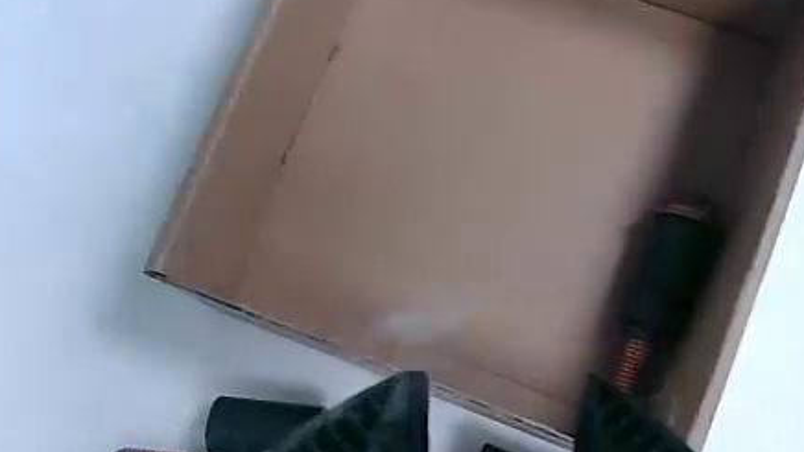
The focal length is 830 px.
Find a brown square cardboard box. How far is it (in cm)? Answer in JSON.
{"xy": [517, 47], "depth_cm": 27.8}
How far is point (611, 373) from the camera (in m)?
0.254
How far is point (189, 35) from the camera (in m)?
0.288
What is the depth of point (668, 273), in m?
0.244
